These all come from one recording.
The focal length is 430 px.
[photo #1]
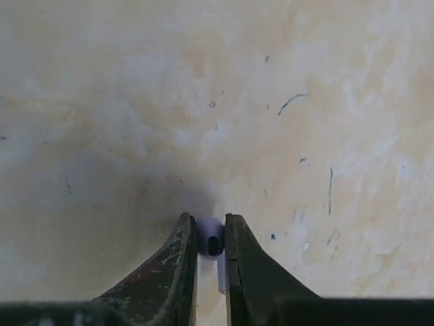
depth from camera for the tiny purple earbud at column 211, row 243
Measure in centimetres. Roughly 15cm.
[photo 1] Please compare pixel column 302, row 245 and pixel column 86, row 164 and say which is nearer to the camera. Pixel column 86, row 164.
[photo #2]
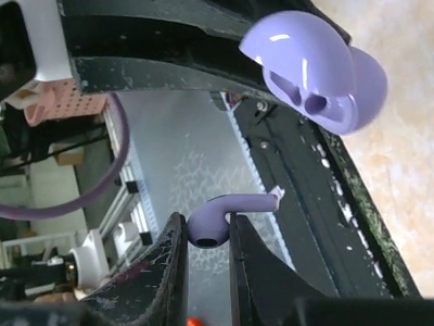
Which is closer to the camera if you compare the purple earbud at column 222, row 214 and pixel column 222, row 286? The purple earbud at column 222, row 214.
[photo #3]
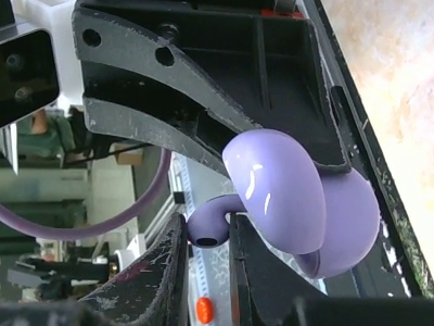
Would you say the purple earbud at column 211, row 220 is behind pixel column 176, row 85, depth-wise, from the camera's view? No.
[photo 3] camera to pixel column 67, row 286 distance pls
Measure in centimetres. Roughly 108cm.
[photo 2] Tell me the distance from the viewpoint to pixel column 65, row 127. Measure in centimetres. Roughly 310cm.
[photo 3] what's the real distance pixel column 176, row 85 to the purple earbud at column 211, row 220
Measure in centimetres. Roughly 6cm.
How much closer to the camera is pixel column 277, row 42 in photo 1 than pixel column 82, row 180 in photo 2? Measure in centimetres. 398cm.
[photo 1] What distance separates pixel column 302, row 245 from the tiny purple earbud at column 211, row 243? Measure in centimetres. Roughly 7cm.
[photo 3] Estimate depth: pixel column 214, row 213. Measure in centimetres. Roughly 14cm.
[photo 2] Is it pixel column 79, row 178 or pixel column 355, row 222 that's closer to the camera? Pixel column 355, row 222.
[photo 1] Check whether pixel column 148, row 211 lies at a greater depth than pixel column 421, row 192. No.
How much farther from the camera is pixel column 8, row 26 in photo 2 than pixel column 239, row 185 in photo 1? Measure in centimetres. 3cm.
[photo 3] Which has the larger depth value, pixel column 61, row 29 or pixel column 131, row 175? Pixel column 131, row 175.
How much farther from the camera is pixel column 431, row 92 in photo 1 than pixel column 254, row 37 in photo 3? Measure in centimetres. 6cm.
